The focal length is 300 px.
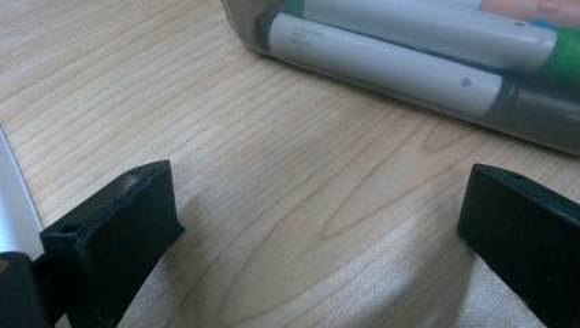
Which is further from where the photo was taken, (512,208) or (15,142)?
(15,142)

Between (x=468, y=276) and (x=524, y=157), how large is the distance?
5.2 centimetres

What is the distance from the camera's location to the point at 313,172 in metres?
0.106

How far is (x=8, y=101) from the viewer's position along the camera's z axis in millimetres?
118

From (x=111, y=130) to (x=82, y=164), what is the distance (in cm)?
1.6

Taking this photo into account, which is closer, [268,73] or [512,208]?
[512,208]

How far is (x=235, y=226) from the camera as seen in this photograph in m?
0.097

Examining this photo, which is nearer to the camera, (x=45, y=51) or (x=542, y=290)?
(x=542, y=290)

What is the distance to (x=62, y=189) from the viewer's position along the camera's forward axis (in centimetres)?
10.2

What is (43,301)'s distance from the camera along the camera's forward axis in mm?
47

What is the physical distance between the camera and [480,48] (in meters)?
0.089

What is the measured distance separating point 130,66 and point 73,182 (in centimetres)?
5.4

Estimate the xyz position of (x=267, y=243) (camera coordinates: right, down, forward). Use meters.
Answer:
(-0.007, 0.026, 0.095)

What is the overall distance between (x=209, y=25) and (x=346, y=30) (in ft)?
0.217

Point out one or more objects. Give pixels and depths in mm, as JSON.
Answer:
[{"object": "container wall", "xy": [411, 103], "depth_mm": 118}]

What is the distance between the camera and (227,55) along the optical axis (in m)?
0.129

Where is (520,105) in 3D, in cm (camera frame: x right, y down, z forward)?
(7.6, -1.9, 9.7)

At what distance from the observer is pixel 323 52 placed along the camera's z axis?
109 millimetres
